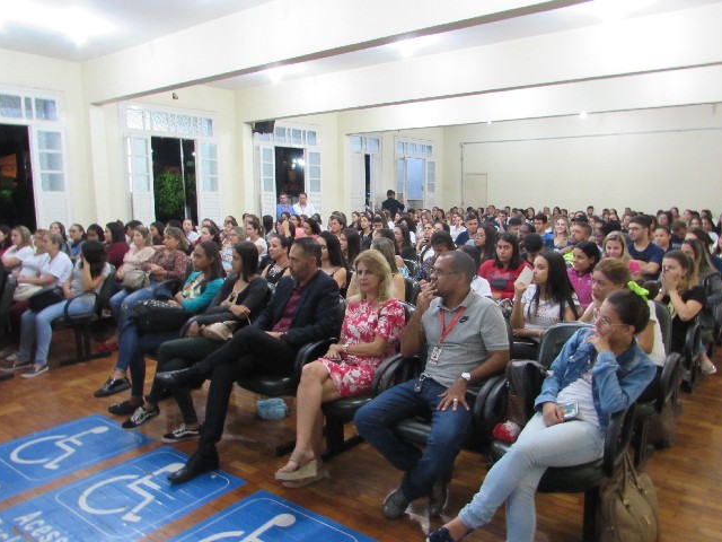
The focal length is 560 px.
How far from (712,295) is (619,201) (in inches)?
415

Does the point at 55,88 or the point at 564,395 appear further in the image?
the point at 55,88

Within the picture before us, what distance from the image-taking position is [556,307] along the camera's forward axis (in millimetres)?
3264

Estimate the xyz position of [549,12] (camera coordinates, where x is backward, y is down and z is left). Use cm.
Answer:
(-588, -272, -199)

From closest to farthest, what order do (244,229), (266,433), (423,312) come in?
1. (423,312)
2. (266,433)
3. (244,229)

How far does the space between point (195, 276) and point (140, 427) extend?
1.12 metres

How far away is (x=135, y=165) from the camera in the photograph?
361 inches

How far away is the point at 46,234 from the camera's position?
17.0ft

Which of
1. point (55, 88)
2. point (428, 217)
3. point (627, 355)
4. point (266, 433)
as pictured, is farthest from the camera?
point (428, 217)

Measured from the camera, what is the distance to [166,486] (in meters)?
2.92

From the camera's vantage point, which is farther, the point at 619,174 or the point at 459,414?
the point at 619,174

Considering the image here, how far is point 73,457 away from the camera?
3.25m

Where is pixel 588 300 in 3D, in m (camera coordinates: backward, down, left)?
(-3.52, 0.19, -1.44)

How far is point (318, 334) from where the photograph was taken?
3.20 meters

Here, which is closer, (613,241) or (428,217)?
(613,241)

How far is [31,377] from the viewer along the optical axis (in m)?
4.65

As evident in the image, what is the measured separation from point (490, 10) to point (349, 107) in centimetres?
486

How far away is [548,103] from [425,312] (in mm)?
7888

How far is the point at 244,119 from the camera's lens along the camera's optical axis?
34.2 feet

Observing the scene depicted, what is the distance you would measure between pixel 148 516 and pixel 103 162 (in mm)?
7165

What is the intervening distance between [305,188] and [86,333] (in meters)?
7.62

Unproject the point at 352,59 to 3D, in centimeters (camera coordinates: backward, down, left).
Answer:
(-792, -299, 12)

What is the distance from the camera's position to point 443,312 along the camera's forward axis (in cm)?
272
